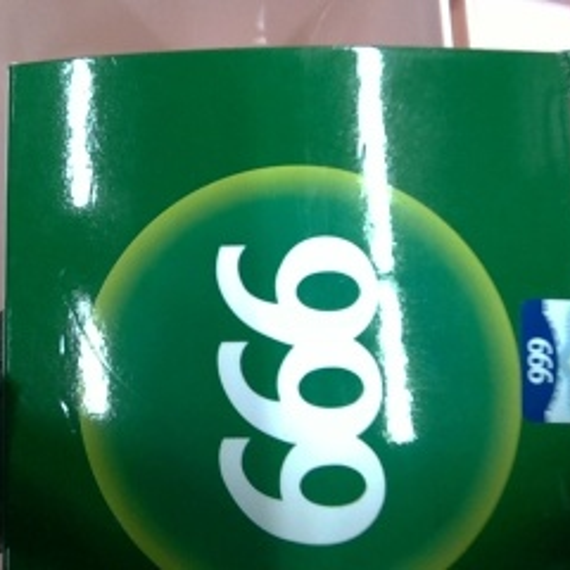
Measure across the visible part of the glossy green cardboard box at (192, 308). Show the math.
True span: about 6.7 cm
Edge pixels: (5, 308), (521, 308)
Span in pixels = 521 - 5 = 516 px
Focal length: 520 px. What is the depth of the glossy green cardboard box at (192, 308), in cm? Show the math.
Depth = focal length * true span / span in pixels = 520 * 6.7 / 516 = 6.8 cm
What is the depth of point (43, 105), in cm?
6.7
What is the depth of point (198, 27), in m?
0.292
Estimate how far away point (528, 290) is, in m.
0.066
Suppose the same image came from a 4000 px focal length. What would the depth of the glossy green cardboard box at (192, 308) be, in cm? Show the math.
Depth = focal length * true span / span in pixels = 4000 * 6.7 / 516 = 51.9 cm
